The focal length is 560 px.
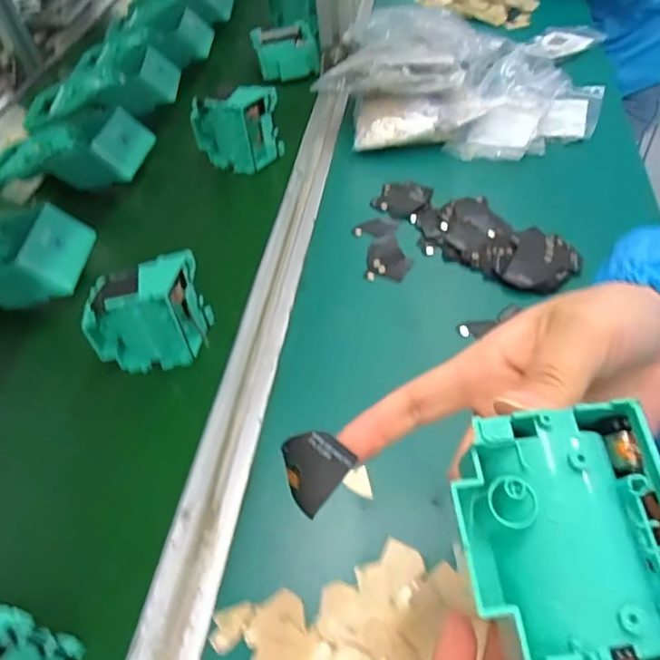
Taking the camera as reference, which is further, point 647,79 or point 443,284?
point 647,79

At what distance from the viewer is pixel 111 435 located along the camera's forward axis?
0.451 metres

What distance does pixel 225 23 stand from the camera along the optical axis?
806 millimetres

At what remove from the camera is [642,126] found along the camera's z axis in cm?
101.4

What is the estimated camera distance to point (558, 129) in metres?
0.565

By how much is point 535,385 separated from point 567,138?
447 millimetres

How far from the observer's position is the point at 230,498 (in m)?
0.349

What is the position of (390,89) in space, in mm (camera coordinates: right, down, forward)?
(61, -244, 566)

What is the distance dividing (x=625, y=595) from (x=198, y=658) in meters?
0.225

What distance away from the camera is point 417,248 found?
18.77 inches

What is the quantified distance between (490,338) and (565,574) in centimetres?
9.2

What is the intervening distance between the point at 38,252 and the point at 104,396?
12.6 cm

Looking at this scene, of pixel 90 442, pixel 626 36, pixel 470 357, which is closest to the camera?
pixel 470 357

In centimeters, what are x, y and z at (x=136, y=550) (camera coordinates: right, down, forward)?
(-14.3, 16.3, 41.2)

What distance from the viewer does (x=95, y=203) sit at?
58.6 cm

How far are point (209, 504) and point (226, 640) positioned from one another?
7.9 cm

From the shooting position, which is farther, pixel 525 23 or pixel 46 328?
pixel 525 23

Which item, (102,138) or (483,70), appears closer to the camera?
(102,138)

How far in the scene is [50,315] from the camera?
1.575 ft

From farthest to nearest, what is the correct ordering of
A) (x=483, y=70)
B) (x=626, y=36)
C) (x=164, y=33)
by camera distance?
(x=626, y=36) → (x=164, y=33) → (x=483, y=70)

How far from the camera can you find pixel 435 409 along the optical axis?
22.4 centimetres

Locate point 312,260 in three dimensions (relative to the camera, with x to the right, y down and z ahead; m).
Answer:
(-0.015, -0.059, 0.477)

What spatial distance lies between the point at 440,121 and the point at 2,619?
518 millimetres
